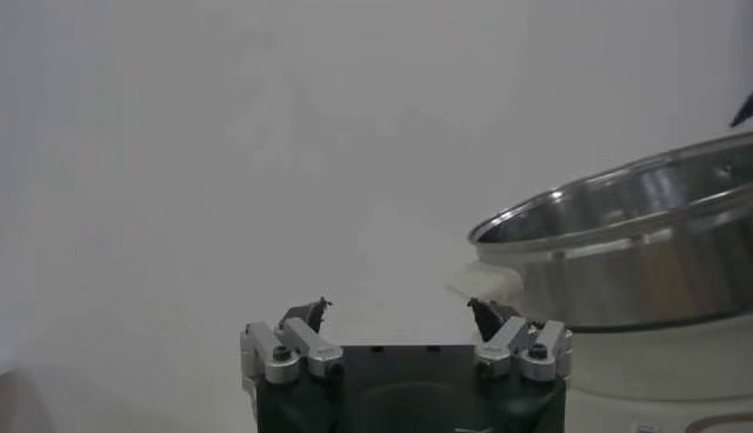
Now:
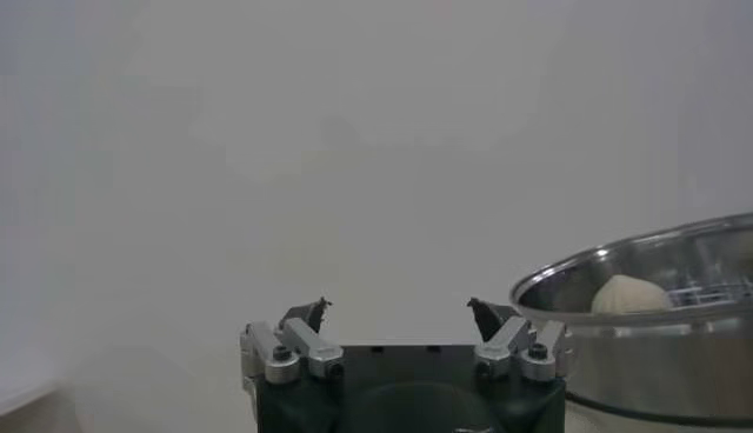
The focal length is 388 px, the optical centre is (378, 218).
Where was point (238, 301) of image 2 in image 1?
[202, 269]
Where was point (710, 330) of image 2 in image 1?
[646, 242]
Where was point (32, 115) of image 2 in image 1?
out of view
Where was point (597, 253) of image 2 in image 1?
[551, 195]
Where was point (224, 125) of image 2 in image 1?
[171, 86]
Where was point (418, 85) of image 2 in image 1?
[373, 37]
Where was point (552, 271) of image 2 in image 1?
[510, 214]
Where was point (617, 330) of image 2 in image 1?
[567, 251]
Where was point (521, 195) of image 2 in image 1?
[481, 147]
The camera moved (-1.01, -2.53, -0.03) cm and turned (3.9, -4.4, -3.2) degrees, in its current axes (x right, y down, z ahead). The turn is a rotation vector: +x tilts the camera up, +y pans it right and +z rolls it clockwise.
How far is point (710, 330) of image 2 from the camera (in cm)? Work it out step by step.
Same point in image 1: (646, 242)
Lens distortion: small
Corrected for the turn = (646, 242) rotated by (-3.9, 4.4, 3.2) degrees = (692, 288)
Parallax in y = 288 - 330 = -42 px
Pixels from centre = 288 - 218 = 70 px
Depth = (focal length × move down - pixels from centre × move ahead) / parallax = (388 × (-2.53) - 70 × (-0.03)) / (-42) = (-981.64 - (-2.1)) / (-42) = -979.54 / (-42) = 23.3 cm
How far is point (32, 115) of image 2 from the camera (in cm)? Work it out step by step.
Same point in image 1: out of view, so can't triangulate
Depth ≈ 57.7 cm
